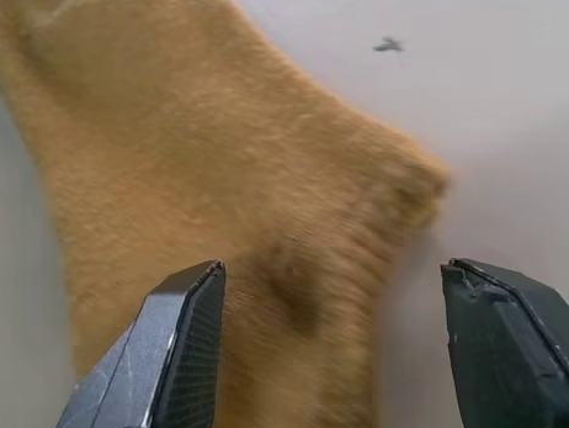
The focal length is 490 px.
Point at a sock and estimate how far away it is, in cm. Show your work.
Pixel: (185, 147)
Endpoints: (65, 266), (436, 161)
Apparent size = √((436 - 65)² + (266 - 161)²) = 386 px
True size ≈ 9.2 cm
Depth = focal length × true size / apparent size = 490 × 9.2 / 386 = 11.7 cm
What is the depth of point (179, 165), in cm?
12.9
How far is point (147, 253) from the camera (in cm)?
11.8
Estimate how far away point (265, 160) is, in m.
0.118
